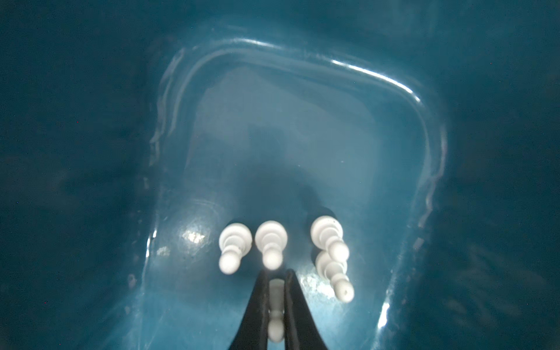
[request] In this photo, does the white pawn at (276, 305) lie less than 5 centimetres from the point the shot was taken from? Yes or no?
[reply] no
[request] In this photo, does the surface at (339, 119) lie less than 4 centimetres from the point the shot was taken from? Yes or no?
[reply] no
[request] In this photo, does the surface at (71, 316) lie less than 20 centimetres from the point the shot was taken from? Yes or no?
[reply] yes
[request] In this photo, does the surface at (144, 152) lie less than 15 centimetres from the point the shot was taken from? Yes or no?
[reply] yes
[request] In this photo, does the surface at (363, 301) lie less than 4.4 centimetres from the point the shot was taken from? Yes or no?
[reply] no
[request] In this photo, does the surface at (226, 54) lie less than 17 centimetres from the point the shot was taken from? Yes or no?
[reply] yes
